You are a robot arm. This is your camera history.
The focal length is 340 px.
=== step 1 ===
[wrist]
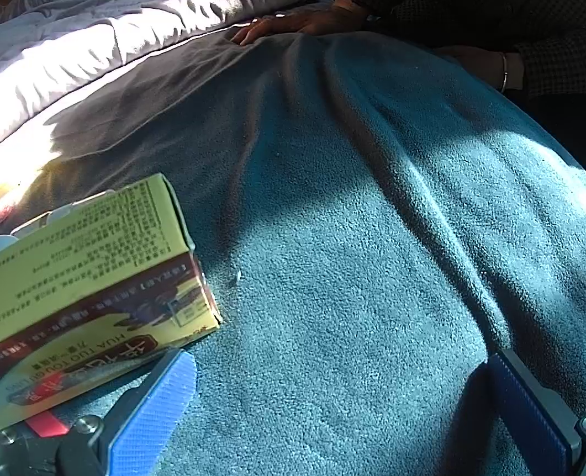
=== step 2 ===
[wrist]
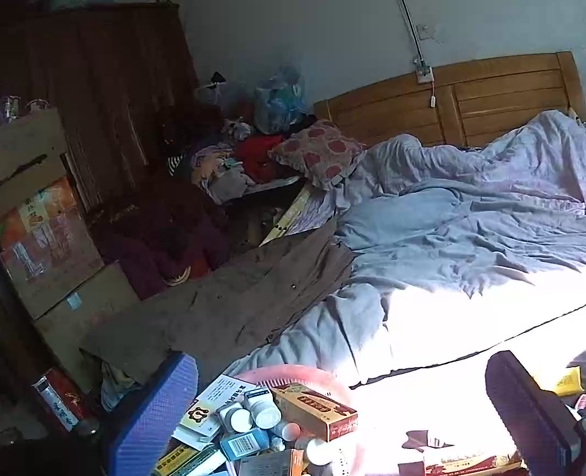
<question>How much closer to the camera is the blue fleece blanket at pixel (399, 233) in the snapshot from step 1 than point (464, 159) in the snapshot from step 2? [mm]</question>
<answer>1011</answer>
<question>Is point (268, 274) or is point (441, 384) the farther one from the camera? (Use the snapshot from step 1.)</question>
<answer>point (268, 274)</answer>
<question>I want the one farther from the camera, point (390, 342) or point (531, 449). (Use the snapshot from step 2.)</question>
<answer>point (390, 342)</answer>
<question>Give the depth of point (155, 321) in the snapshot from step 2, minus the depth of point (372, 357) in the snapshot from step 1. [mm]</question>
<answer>697</answer>
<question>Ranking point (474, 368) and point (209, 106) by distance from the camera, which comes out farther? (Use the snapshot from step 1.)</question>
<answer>point (209, 106)</answer>
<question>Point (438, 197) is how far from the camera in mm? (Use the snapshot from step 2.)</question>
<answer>1039</answer>
